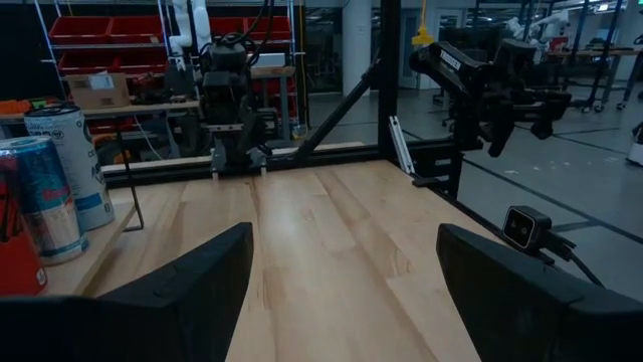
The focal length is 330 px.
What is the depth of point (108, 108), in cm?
250.5
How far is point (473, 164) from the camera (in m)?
3.314
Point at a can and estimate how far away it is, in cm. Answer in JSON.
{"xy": [56, 122], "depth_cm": 37.2}
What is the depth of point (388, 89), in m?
0.765
